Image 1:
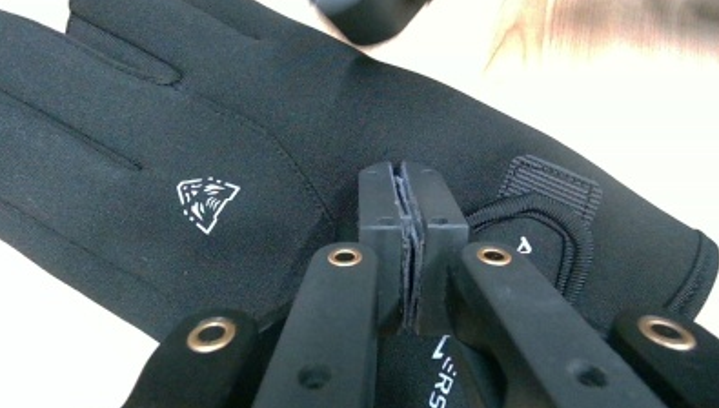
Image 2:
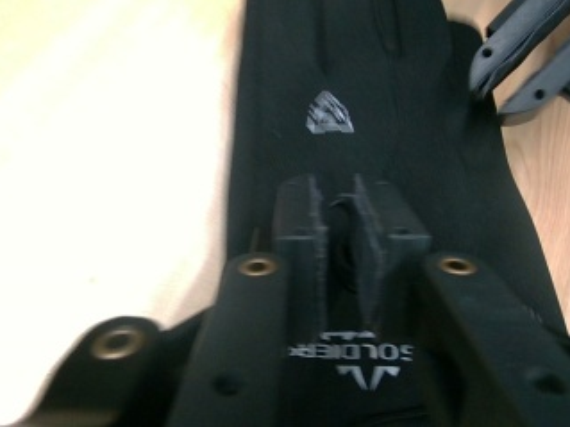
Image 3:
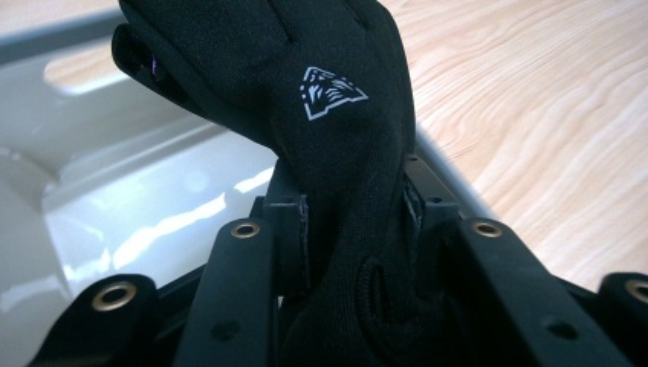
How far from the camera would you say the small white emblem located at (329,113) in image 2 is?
0.164 metres
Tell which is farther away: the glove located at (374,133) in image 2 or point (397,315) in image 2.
The glove located at (374,133) in image 2
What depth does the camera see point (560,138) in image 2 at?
0.174 metres
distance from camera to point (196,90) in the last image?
0.101 metres
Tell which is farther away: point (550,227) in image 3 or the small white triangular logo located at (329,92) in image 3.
Point (550,227) in image 3
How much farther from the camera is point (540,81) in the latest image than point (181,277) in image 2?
0.188 metres
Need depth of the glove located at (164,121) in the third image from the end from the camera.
0.164 metres
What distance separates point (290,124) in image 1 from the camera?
0.162 metres
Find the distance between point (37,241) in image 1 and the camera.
0.131 metres
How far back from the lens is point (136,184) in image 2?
0.149 metres
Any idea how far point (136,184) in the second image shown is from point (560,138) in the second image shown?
0.189 metres
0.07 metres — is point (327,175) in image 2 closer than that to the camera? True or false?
False
